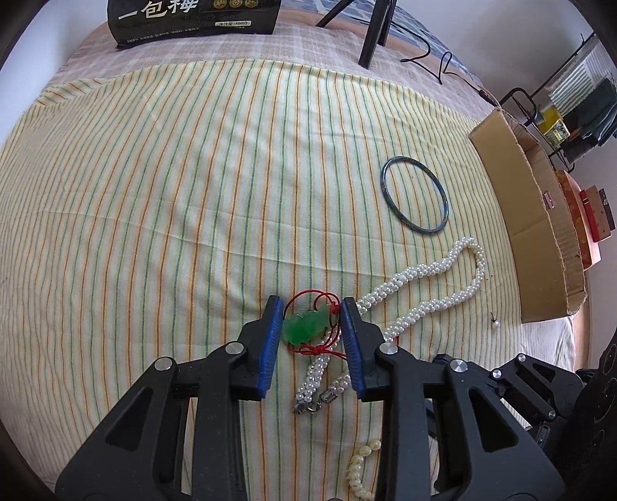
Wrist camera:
(1) Report the depth value at the green jade pendant located at column 306, row 326. No need to be exact.
Solution: That's 116 mm.
(2) Depth of the spot at pixel column 475, row 284 from the viewer? No need to be exact.
Solution: Roughly 154 mm from the viewpoint.
(3) checking depth order, the spot at pixel column 329, row 280 or the spot at pixel column 271, row 128 nearer the camera?
Solution: The spot at pixel column 329, row 280 sits closer.
(4) Is the spot at pixel column 510, row 262 farther from the camera than the spot at pixel column 306, row 383, or is it the other way around?
Solution: The spot at pixel column 510, row 262 is further.
